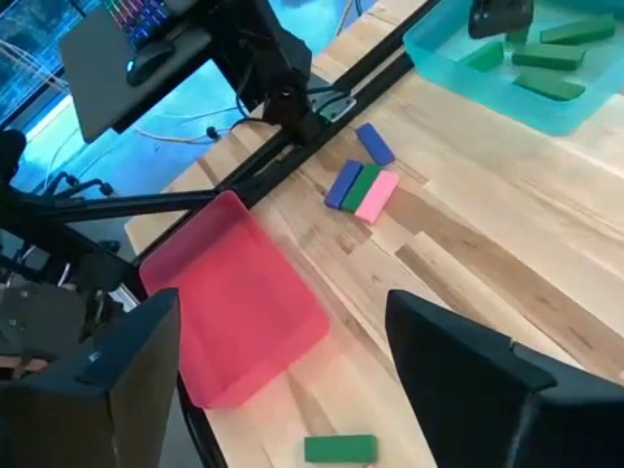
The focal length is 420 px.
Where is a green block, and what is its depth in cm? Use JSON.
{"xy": [337, 449], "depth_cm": 43.6}
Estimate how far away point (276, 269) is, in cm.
59.5
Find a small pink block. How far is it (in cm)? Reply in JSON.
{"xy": [369, 209], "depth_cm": 55.7}
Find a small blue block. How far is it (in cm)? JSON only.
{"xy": [369, 137], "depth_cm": 61.2}
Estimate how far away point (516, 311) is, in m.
0.428
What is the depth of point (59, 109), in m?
3.107
